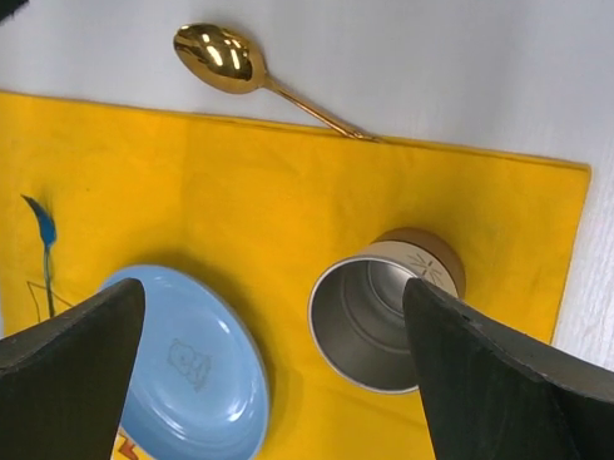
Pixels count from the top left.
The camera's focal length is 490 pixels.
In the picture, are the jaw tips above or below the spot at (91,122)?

below

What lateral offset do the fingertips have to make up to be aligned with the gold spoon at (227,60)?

3.4 cm left

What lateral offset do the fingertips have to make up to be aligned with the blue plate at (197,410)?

7.6 cm left

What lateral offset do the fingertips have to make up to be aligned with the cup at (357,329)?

4.9 cm right

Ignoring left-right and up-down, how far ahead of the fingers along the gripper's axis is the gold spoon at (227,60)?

21.7 cm

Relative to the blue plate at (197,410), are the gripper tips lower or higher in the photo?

higher

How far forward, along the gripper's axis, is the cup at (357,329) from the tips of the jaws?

6.4 cm

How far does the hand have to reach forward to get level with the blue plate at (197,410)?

7.5 cm

